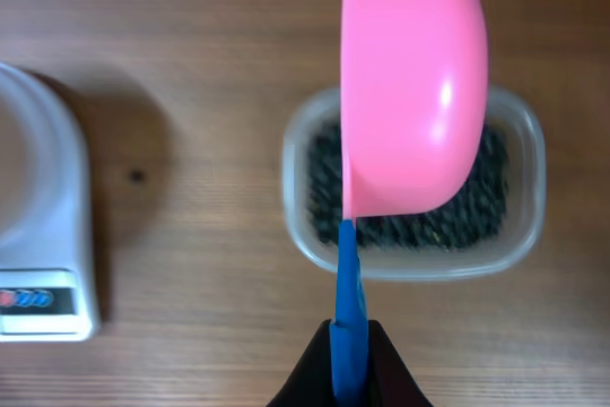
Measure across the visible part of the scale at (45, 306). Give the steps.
Actual size ≈ 19.9 cm
Opposite edges: (46, 87), (46, 340)
Apparent size = 340 − 87 = 253 px
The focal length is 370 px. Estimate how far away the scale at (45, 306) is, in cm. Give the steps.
Depth = focal length × actual size / apparent size = 370 × 19.9 / 253 = 29.1 cm
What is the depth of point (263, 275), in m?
0.304
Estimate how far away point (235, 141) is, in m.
0.296
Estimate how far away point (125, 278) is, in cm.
30.5
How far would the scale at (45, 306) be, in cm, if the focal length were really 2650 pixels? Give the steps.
Depth = focal length × actual size / apparent size = 2650 × 19.9 / 253 = 208.4 cm
